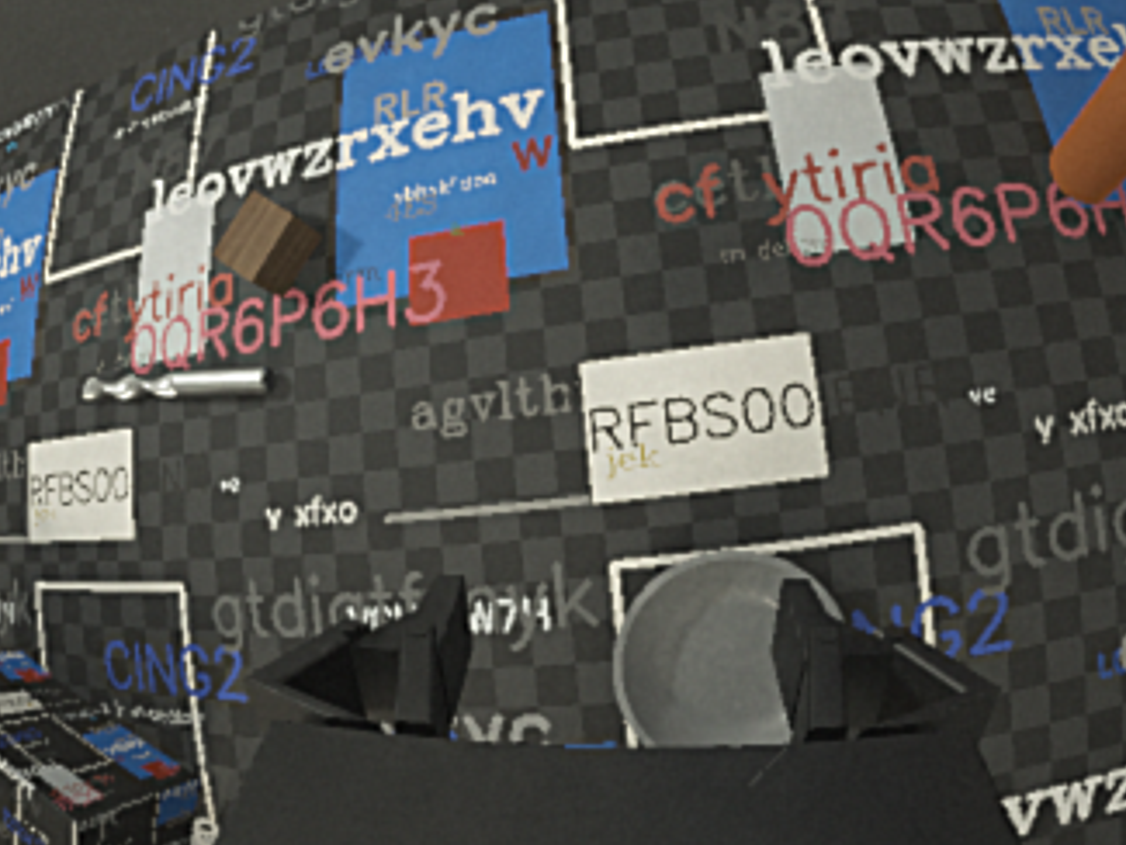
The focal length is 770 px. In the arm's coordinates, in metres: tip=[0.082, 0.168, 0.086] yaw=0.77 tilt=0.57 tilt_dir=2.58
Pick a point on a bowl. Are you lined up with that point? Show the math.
Bowl: at (705, 652)
Spot straight below the gripper: (654, 592)
Error right in the picture: about 0.017 m
Error up in the picture: about -0.022 m
Picture right, in the arm's axes = (cos(yaw), sin(yaw)) = (cos(0.77), sin(0.77)) = (0.718, 0.696)
Picture up, in the arm's axes = (-sin(yaw), cos(yaw)) = (-0.696, 0.718)
Move = error right * picture right + error up * picture up = 0.017 * (0.718, 0.696) + (-0.022) * (-0.696, 0.718) = (0.028, -0.004) m
New position = tip + move = (0.082, 0.168) + (0.028, -0.004) = (0.110, 0.164) m
Length of the move = sqrt(0.028^2 + (-0.004)^2) = 0.028 m
Lined up (within 0.02 m)? 0.028 >= 0.02, so no
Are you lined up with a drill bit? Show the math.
Drill bit: at (188, 382)
Spot straight below the gripper: (654, 592)
Error right in the picture: about -0.201 m
Error up in the picture: about 0.074 m
Picture right, in the arm's axes = (cos(yaw), sin(yaw)) = (cos(0.77), sin(0.77)) = (0.718, 0.696)
Picture up, in the arm's axes = (-sin(yaw), cos(yaw)) = (-0.696, 0.718)
Move = error right * picture right + error up * picture up = -0.201 * (0.718, 0.696) + 0.074 * (-0.696, 0.718) = (-0.196, -0.087) m
New position = tip + move = (0.082, 0.168) + (-0.196, -0.087) = (-0.114, 0.081) m
Length of the move = sqrt((-0.196)^2 + (-0.087)^2) = 0.214 m
Lined up (within 0.02 m)? 0.214 >= 0.02, so no
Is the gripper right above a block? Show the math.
Block: at (268, 244)
Spot straight below the gripper: (654, 592)
Error right in the picture: about -0.156 m
Error up in the picture: about 0.128 m
Picture right, in the arm's axes = (cos(yaw), sin(yaw)) = (cos(0.77), sin(0.77)) = (0.718, 0.696)
Picture up, in the arm's axes = (-sin(yaw), cos(yaw)) = (-0.696, 0.718)
Move = error right * picture right + error up * picture up = -0.156 * (0.718, 0.696) + 0.128 * (-0.696, 0.718) = (-0.201, -0.017) m
New position = tip + move = (0.082, 0.168) + (-0.201, -0.017) = (-0.119, 0.151) m
Length of the move = sqrt((-0.201)^2 + (-0.017)^2) = 0.202 m
Lined up (within 0.02 m)? 0.202 >= 0.02, so no
